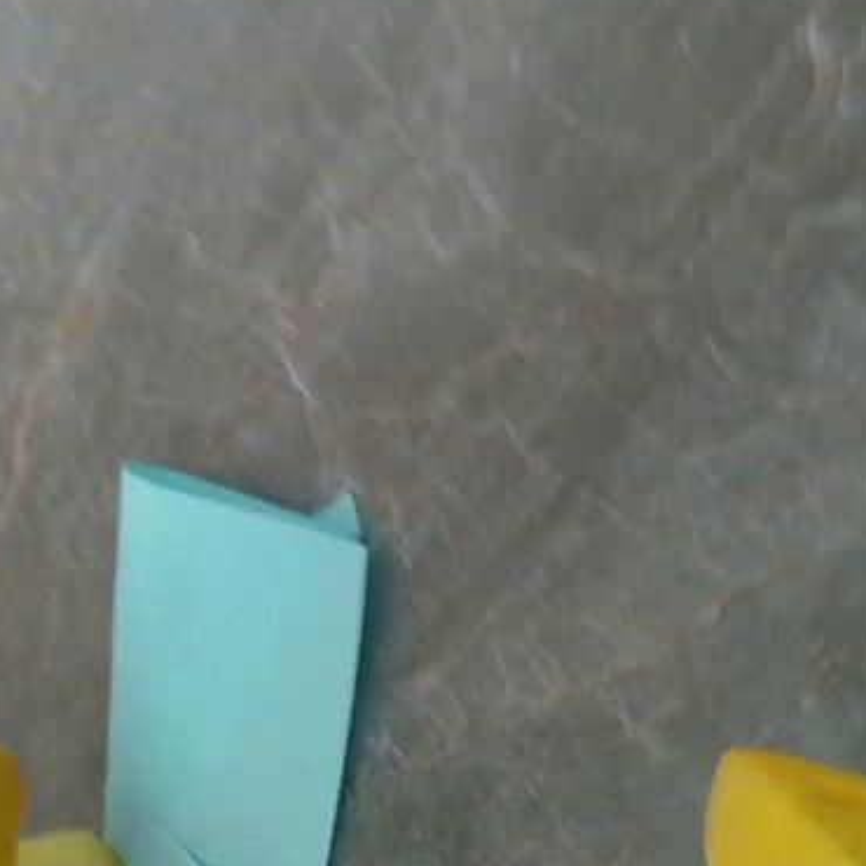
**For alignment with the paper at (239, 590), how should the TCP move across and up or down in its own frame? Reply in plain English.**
It's 3.3 centimetres left and 6.7 centimetres down in the gripper's frame.

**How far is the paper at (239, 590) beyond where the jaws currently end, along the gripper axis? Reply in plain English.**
13.2 centimetres more.

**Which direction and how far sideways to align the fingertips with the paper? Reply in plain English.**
Roughly 3.3 centimetres left.

